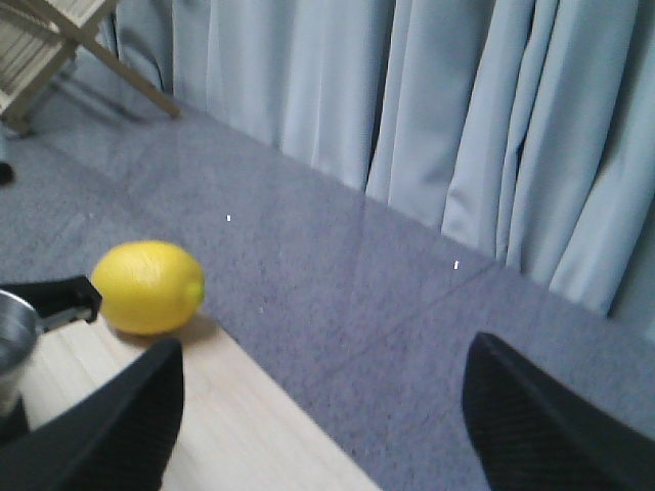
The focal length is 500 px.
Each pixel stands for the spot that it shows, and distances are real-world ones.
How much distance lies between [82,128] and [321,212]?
43.0 centimetres

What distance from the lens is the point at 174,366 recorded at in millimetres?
102

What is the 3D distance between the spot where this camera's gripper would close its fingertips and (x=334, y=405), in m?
0.264

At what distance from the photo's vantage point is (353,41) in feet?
2.082

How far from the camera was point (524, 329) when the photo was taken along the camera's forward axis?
0.476m

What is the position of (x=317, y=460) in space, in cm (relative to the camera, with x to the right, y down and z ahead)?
(-0.8, 13.6, 30.3)

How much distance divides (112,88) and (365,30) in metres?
0.602

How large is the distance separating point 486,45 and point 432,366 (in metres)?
0.336

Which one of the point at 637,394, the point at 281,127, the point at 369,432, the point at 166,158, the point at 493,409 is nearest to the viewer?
the point at 493,409

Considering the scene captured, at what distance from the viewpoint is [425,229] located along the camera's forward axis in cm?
63.0

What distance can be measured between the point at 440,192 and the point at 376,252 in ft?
0.416

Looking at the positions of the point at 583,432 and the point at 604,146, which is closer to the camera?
the point at 583,432

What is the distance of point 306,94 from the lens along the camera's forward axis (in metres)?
0.750

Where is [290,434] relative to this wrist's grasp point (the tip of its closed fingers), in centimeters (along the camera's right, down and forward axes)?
(-2.7, 9.3, 19.9)

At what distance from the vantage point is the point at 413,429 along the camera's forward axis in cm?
35.6

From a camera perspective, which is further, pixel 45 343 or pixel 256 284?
pixel 256 284

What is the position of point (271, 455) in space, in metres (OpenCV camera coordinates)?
(-0.036, 0.132, 0.301)

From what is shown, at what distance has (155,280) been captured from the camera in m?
0.344

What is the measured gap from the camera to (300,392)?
1.221 ft

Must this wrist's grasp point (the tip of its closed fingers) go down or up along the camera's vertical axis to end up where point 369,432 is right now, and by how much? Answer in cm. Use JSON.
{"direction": "down", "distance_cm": 10.5}

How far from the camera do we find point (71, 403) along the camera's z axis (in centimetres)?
31.9

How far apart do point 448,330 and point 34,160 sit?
580 millimetres

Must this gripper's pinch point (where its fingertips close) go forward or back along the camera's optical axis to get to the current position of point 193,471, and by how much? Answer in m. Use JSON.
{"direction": "forward", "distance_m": 0.171}

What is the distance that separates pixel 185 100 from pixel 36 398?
29.12 inches

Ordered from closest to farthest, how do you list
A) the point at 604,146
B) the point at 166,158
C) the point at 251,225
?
the point at 604,146, the point at 251,225, the point at 166,158

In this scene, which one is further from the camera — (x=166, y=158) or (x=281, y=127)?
(x=281, y=127)

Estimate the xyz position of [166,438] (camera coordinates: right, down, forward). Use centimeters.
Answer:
(-3.3, 4.0, 10.0)
